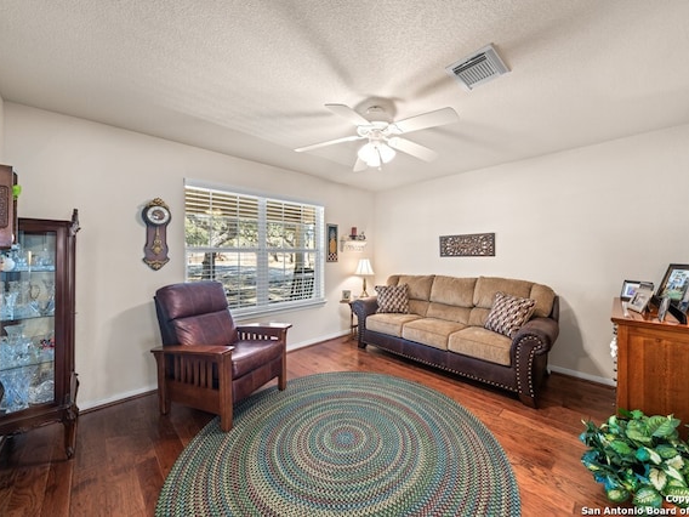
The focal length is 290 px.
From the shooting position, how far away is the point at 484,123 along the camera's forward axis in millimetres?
2412

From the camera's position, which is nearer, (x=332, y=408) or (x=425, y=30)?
(x=425, y=30)

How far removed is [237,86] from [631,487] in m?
3.14

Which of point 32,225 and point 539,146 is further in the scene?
point 539,146

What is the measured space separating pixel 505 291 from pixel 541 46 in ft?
8.04

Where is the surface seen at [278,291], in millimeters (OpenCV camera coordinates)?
(-859, 441, 3894)

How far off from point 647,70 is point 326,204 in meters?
3.40

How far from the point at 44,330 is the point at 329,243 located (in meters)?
3.00

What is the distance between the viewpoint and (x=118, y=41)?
160 centimetres

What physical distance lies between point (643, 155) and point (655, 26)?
5.85ft

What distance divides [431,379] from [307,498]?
183 centimetres

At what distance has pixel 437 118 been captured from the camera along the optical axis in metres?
1.79

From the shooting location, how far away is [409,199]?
4578mm

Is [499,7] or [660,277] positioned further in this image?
[660,277]

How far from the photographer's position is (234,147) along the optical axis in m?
3.12

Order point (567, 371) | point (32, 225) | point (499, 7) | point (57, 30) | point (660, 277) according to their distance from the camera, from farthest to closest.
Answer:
point (567, 371) > point (660, 277) > point (32, 225) > point (57, 30) > point (499, 7)

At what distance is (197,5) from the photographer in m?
1.35

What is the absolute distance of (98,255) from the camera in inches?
103

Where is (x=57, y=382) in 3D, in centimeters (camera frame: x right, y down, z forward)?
(-190, 83, 203)

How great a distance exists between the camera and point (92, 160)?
2.58 meters

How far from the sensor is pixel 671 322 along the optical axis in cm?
156

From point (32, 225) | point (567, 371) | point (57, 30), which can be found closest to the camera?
point (57, 30)

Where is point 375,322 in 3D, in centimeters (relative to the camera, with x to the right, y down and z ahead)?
(42, 83, 377)
